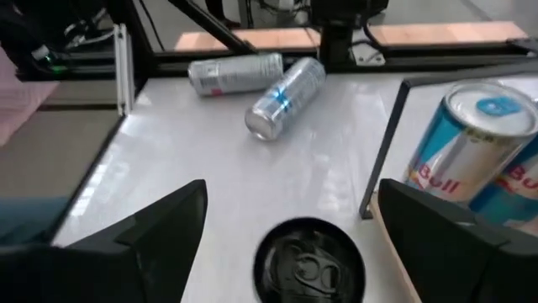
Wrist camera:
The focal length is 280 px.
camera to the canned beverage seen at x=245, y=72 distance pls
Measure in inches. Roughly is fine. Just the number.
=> 18
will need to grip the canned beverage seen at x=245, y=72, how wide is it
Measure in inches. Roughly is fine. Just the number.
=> 2
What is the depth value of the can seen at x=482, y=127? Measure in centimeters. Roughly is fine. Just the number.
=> 16
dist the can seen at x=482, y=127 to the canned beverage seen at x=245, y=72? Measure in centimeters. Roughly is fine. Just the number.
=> 35
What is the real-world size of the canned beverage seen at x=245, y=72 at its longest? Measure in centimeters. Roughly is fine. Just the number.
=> 16
